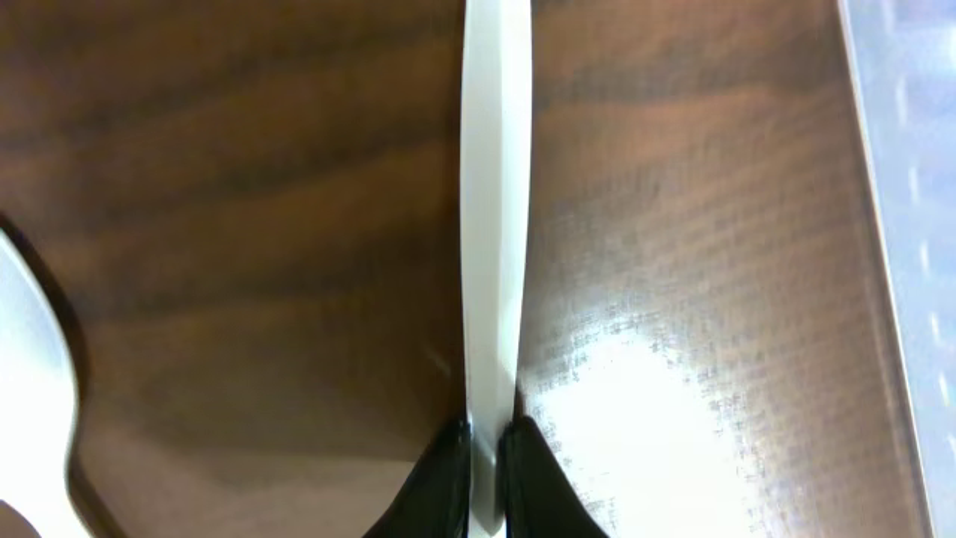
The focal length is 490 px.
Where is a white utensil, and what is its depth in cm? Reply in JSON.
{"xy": [496, 72], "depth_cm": 7.8}
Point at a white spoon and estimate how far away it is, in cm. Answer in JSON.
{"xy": [38, 378], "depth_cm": 8.2}
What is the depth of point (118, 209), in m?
0.080
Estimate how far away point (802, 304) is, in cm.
9.5
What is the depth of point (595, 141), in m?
0.082
